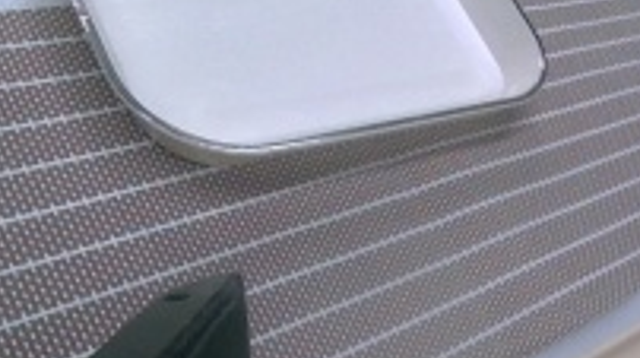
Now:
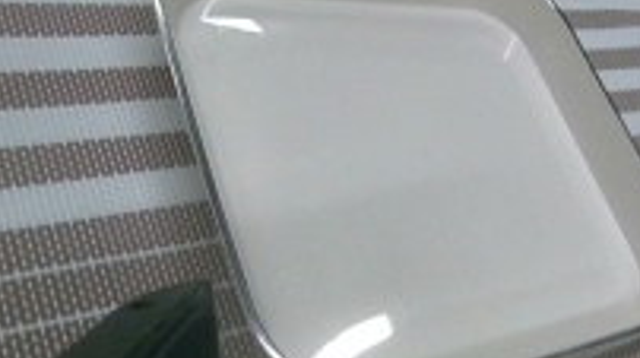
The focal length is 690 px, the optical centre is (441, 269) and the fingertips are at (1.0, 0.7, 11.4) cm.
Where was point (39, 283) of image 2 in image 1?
out of view
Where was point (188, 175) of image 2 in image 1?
out of view
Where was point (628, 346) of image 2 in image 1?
[490, 131]
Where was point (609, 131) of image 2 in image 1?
out of view
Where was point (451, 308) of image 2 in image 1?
[311, 93]
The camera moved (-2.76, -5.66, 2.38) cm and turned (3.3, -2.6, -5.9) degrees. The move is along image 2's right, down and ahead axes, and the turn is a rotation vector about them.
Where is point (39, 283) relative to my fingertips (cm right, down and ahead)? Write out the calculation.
In image 1: out of view, so can't triangulate
Depth by eye ≈ 15.3 cm
Right of the camera = (x − centre x) × depth ÷ focal length = (39 − 441) × 15.3 ÷ 690 = -8.9 cm
Down from the camera = (y − centre y) × depth ÷ focal length = (283 − 269) × 15.3 ÷ 690 = 0.3 cm
Offset = (right, down, depth) − fingertips = (-8.9, 0.3, 15.3) − (1.0, 0.7, 11.4) = (-9.9, -0.4, 3.9) cm
Would the fingertips close on that exact spot? no
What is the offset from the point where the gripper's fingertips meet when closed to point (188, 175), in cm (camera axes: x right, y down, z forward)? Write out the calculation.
In image 1: out of view, so can't triangulate
Depth by eye ≈ 18.2 cm
Right of the camera = (x − centre x) × depth ÷ focal length = (188 − 441) × 18.2 ÷ 690 = -6.7 cm
Down from the camera = (y − centre y) × depth ÷ focal length = (175 − 269) × 18.2 ÷ 690 = -2.5 cm
Offset = (right, down, depth) − fingertips = (-6.7, -2.5, 18.2) − (1.0, 0.7, 11.4) = (-7.7, -3.2, 6.8) cm
Would the fingertips close on that exact spot? no
